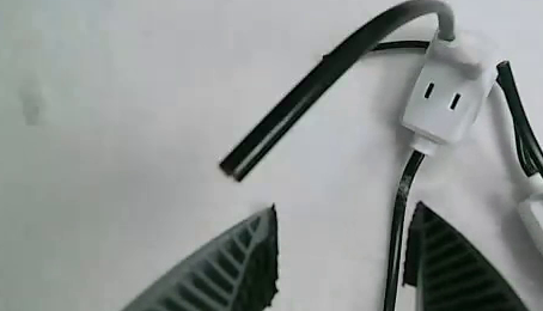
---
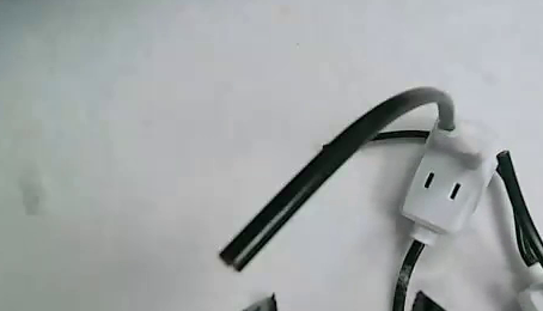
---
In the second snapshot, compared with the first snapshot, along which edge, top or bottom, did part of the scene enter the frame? Top.
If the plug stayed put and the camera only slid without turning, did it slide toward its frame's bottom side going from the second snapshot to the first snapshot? Yes.
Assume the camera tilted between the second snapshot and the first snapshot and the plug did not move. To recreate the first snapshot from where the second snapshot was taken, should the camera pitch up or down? Down.
